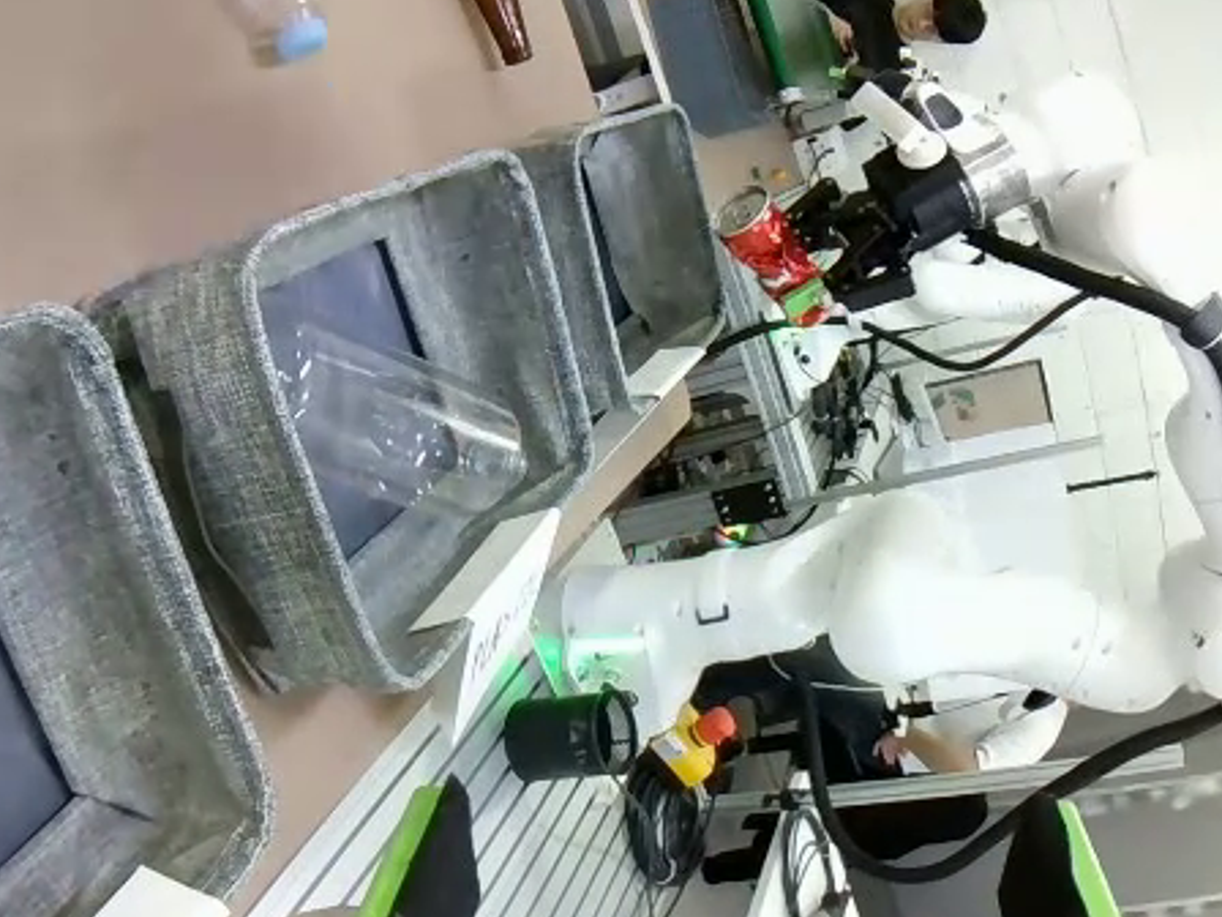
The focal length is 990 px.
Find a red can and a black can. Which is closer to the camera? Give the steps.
Red can: at (776, 249), depth ≈ 75.3 cm
Black can: at (571, 738), depth ≈ 91.0 cm
Comparison: 75.3 < 91.0
Closer to the camera: red can
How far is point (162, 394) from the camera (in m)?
0.384
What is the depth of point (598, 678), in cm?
99.5
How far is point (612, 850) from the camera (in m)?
1.054
